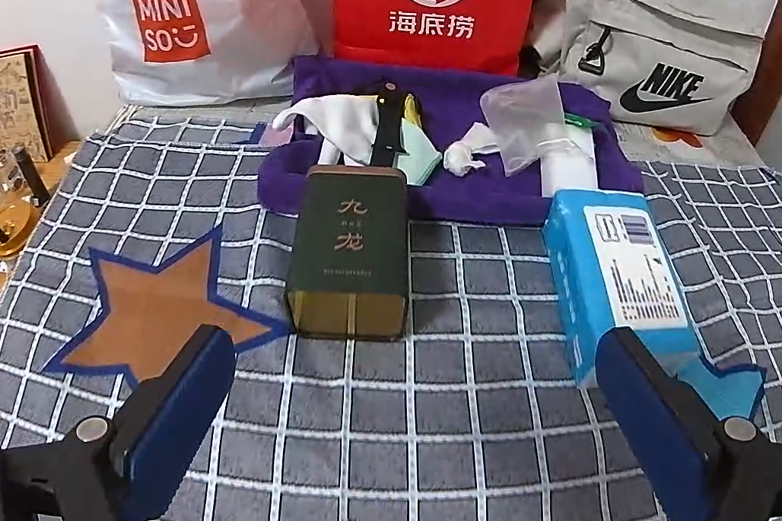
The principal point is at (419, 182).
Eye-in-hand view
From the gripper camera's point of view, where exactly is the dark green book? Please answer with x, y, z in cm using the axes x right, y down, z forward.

[-4.2, 4.5, 29.4]

